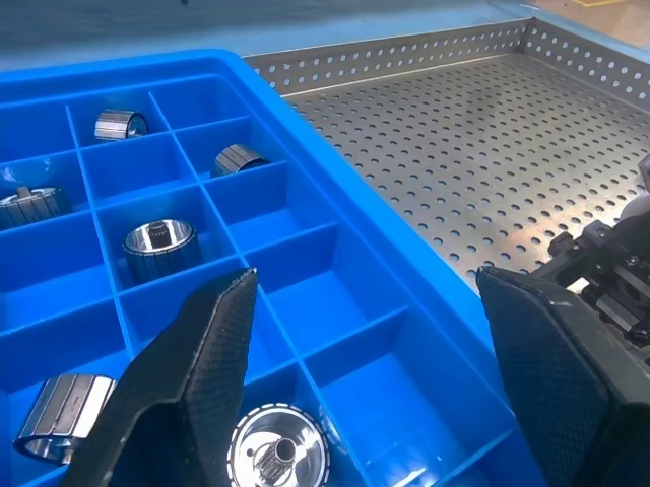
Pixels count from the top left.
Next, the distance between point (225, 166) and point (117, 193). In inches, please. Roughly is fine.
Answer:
Around 3 inches.
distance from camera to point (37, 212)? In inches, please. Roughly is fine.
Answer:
Around 8 inches.
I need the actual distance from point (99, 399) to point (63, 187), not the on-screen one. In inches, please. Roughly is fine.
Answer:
Around 5 inches.
